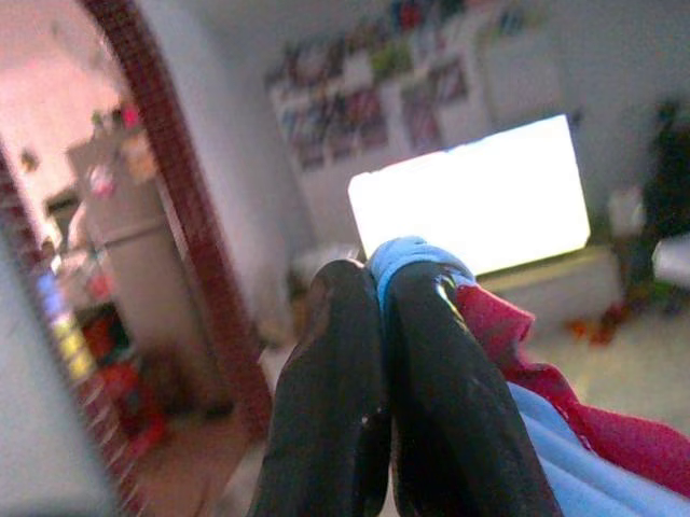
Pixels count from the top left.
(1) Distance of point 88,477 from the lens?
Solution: 90.1 cm
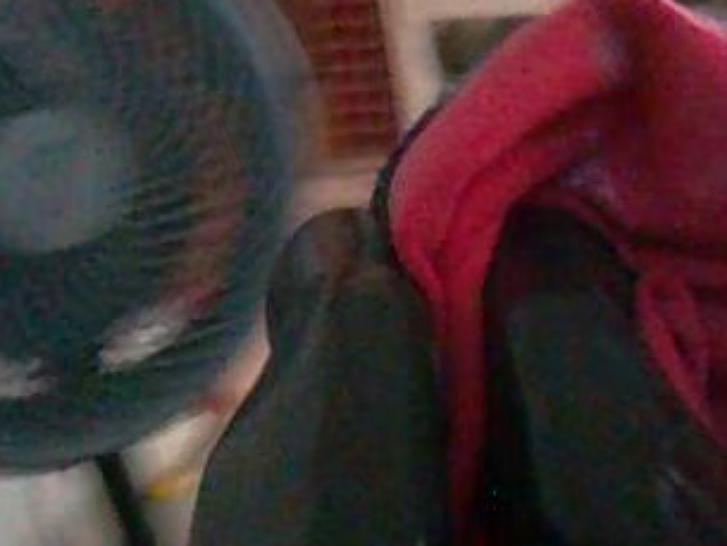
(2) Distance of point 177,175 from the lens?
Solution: 48.3 cm
